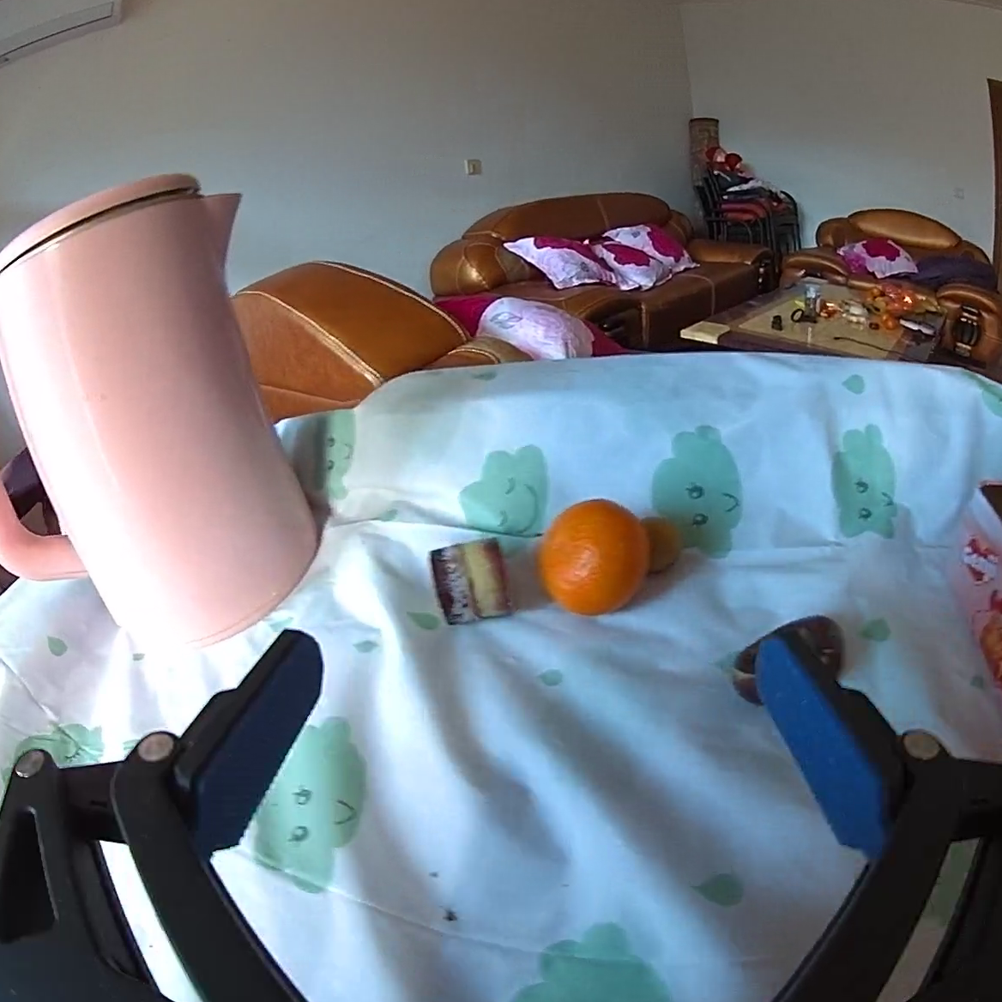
A gripper closing on the orange seen at x=592, y=557 needs an opening of about 2 in.
The estimated distance from the small brown fruit seen at x=665, y=544 to the striped cake roll seen at x=469, y=581 is 3 in.
The depth at the striped cake roll seen at x=469, y=581 is 8 in.
Seen from the camera, the pink kettle seen at x=141, y=413 lies at a depth of 7 in.
Measured from the camera, the orange seen at x=592, y=557 is 8 in away.
